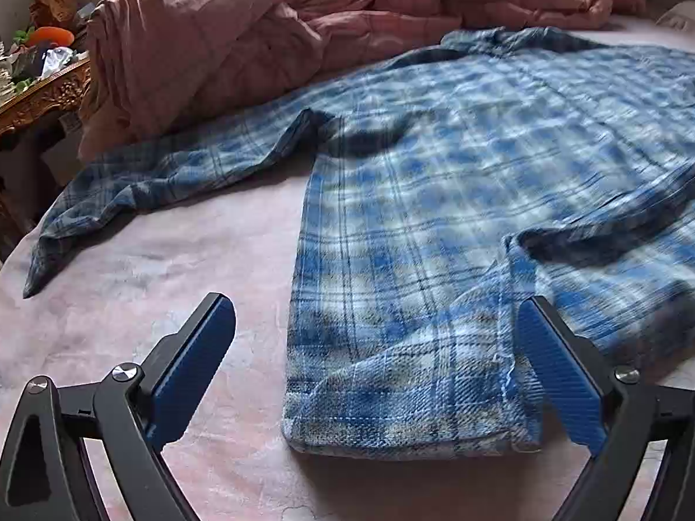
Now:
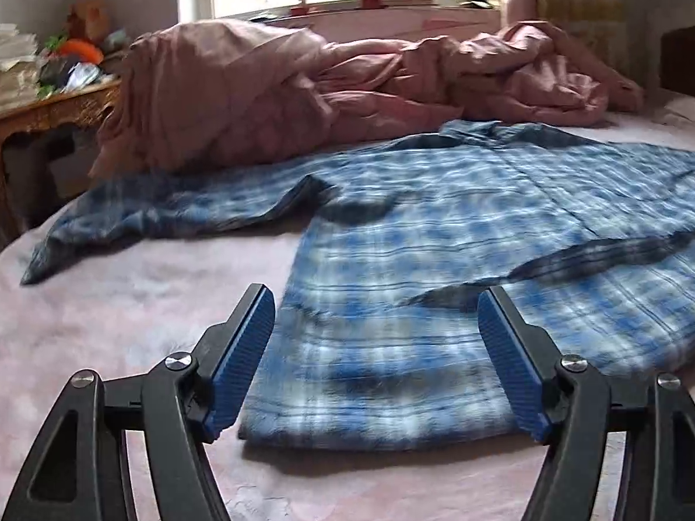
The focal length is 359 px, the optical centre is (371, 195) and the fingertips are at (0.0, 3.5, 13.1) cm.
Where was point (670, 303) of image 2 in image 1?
out of view
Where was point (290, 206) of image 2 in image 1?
[290, 146]
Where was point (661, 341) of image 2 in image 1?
out of view
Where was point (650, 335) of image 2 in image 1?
out of view
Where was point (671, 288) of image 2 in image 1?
out of view
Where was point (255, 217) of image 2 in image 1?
[254, 166]
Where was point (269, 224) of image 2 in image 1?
[270, 170]
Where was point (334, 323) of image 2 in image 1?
[362, 283]
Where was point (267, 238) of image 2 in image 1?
[270, 188]
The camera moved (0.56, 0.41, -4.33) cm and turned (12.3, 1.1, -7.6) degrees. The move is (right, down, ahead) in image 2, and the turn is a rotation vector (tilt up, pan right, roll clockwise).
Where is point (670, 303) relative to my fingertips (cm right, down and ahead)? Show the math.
Same point in image 1: out of view, so can't triangulate
Depth by eye ≈ 17.8 cm
Right of the camera ≈ 21.0 cm
Down from the camera ≈ 7.6 cm
From the fingertips = (right, down, depth) − fingertips = (21.0, 7.6, 17.8) − (0.0, 3.5, 13.1) = (21.0, 4.1, 4.7) cm
Between the fingers? no
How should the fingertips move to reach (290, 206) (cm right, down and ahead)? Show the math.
Same point in image 1: (290, 146)
Lens distortion: small
Without the rotation = (290, 146) rotated by (-12.3, -1.1, 7.6) degrees = (286, 212)
Disparity in y = 212 − 206 = 6 px, too small to triangulate
Depth by eye ≈ 38.1 cm
Right of the camera ≈ -8.8 cm
Down from the camera ≈ 1.1 cm
From the fingertips = (right, down, depth) − fingertips = (-8.8, 1.1, 38.1) − (0.0, 3.5, 13.1) = (-8.8, -2.4, 25.0) cm
Between the fingers? no
